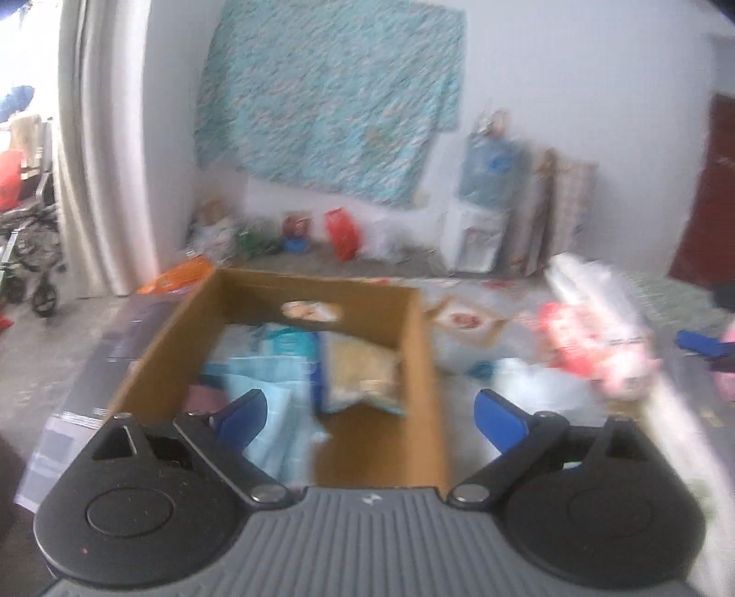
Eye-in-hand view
- What is the true 3D distance from the point at x=414, y=322 to the spot at pixel x=293, y=88? [m]
- Somewhere around 1.57 metres.
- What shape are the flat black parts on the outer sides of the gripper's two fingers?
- Rounded, like discs
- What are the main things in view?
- An open cardboard box with packets in it, plastic bags, a water dispenser, a patterned cloth on the wall, a curtain and a gripper with blue pads.
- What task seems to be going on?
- The gripper seems to be packing items into an open box or taking them out.
- How much distance separates the camera from the point at x=414, y=322? [m]
- It's about 0.43 metres away.
- Which is closer to the camera if you compare the spot at pixel x=618, y=409 and the spot at pixel x=477, y=94?
- The spot at pixel x=618, y=409.
